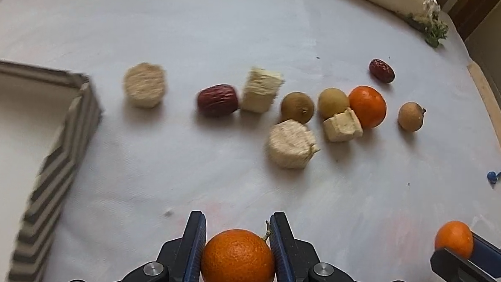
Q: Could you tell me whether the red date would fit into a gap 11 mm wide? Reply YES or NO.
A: NO.
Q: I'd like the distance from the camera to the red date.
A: I'd estimate 162 mm.
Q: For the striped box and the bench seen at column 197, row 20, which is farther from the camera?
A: It's the bench.
